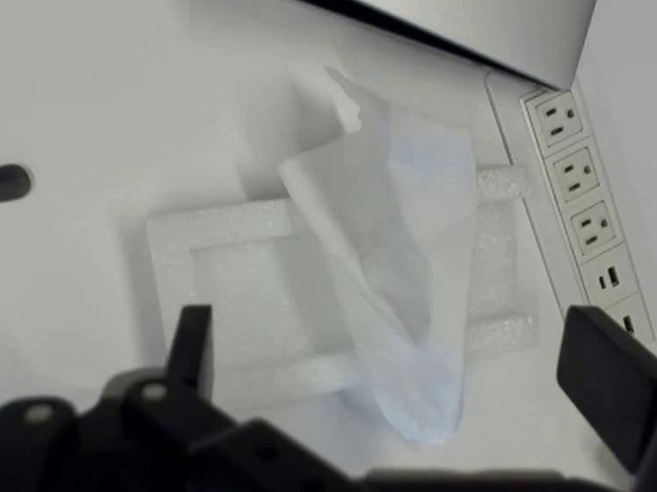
<question>camera to point (532, 433) distance pls
Options: 14.5 centimeters | 31.1 centimeters | 21.2 centimeters | 45.6 centimeters</question>
<answer>45.6 centimeters</answer>
<question>How much distance separates the camera from point (532, 345)?
Options: 44.6 centimeters | 20.5 centimeters</question>
<answer>44.6 centimeters</answer>
<question>Find the real distance, not the image one, between point (39, 442) and point (571, 464).
Options: 21.7 centimeters | 92.9 centimeters | 10.5 centimeters | 44.9 centimeters</question>
<answer>44.9 centimeters</answer>
<question>What's the depth to point (294, 325)?
Options: 66.7 centimeters | 37.7 centimeters | 118.1 centimeters | 209.1 centimeters</question>
<answer>37.7 centimeters</answer>
<question>Report the depth value at point (39, 442).
Options: 5.7 centimeters | 9.5 centimeters</question>
<answer>9.5 centimeters</answer>
<question>How much distance separates the camera from point (652, 469)?
Options: 9.3 centimeters | 3.0 centimeters | 5.3 centimeters</question>
<answer>9.3 centimeters</answer>
